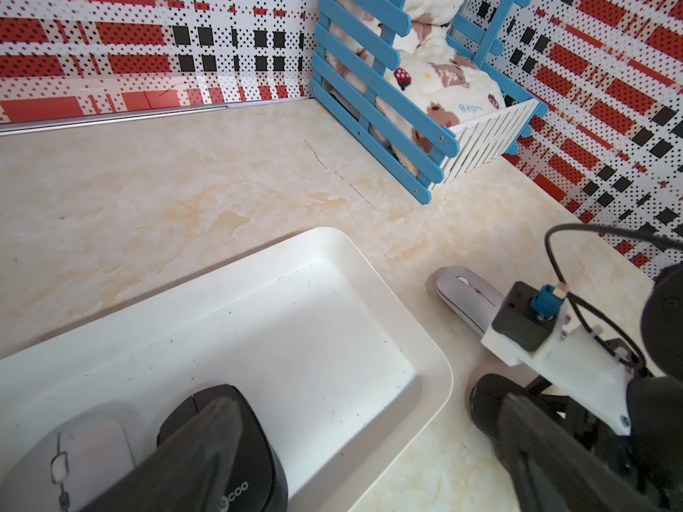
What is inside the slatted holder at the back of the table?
Patterned fabric

Of the boxed black mouse @ (263,443) and the spot at pixel (127,341), which sits deeper in the scene? Return JSON.
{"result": "spot at pixel (127,341)"}

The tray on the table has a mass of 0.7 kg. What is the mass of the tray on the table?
The tray has a mass of 0.7 kg.

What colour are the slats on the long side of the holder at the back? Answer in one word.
Blue

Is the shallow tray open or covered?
Open

